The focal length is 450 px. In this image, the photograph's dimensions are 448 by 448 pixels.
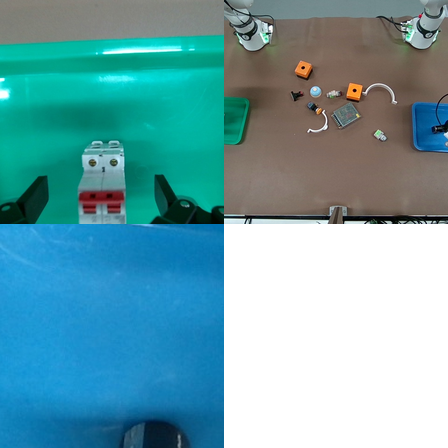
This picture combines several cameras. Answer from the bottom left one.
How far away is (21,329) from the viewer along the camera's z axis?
6.90 inches

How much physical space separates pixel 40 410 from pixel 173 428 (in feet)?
0.177

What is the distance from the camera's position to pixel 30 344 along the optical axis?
177mm

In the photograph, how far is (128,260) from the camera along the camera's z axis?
0.535 feet

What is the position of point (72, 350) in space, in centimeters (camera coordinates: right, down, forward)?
(-1.5, 0.5, 17.6)

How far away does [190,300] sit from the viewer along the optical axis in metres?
0.165

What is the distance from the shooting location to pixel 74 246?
0.537 feet

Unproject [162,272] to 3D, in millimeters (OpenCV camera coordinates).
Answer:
(18, -23, 163)

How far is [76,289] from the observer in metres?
0.168

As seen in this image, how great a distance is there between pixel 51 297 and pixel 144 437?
6.2 centimetres

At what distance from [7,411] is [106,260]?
7.3cm

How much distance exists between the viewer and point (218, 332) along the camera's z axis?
167 millimetres

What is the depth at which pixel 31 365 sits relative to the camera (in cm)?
17.9

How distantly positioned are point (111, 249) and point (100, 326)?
0.029 metres

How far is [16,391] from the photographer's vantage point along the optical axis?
7.22 inches

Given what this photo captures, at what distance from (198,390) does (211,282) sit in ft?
0.141

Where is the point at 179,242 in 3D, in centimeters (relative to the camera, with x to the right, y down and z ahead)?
(2.4, -3.4, 15.9)
